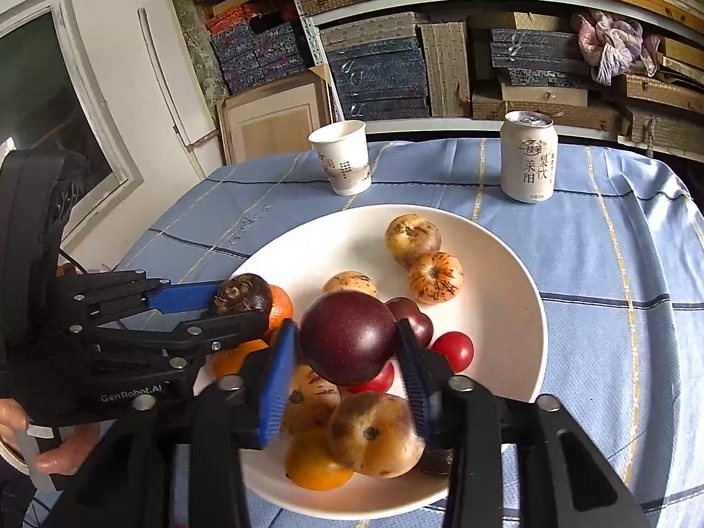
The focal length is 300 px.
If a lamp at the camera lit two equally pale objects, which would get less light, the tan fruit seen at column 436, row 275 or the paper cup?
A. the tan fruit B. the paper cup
B
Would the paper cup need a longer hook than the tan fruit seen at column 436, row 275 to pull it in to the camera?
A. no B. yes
B
